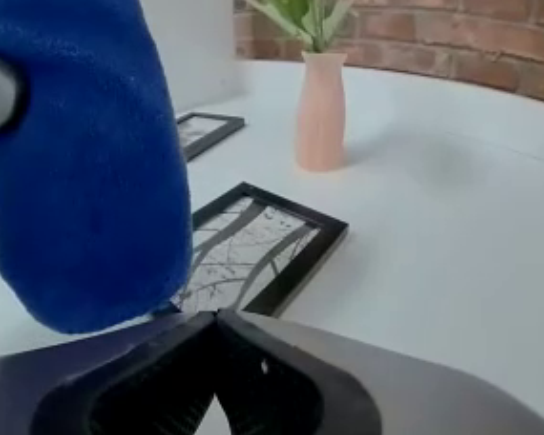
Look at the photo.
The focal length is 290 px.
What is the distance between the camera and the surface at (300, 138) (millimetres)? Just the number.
319
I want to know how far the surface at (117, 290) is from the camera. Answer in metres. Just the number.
0.119
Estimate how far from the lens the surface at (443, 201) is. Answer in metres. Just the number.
0.282
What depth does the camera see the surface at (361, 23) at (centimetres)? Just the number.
47.8
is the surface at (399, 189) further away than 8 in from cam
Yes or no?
yes
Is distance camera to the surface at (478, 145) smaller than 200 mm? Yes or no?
no
